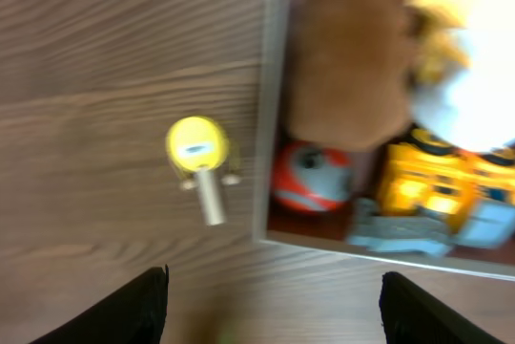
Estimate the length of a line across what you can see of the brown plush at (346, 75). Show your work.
True size ≈ 6.4 cm
Edges: (288, 75), (406, 75)
Size in pixels = 406 - 288 = 118 px
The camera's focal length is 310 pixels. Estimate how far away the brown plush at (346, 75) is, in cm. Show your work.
Depth = focal length × true size / size in pixels = 310 × 6.4 / 118 = 16.8 cm
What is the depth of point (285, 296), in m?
0.342
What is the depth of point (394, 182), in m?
0.204
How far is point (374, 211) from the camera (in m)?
0.208
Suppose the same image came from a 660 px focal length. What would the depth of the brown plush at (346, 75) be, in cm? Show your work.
Depth = focal length × true size / size in pixels = 660 × 6.4 / 118 = 35.8 cm
